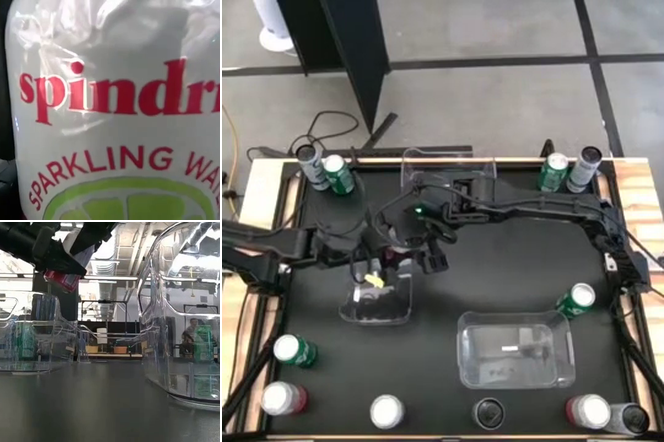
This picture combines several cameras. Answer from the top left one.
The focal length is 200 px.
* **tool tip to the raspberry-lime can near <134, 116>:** 65 mm
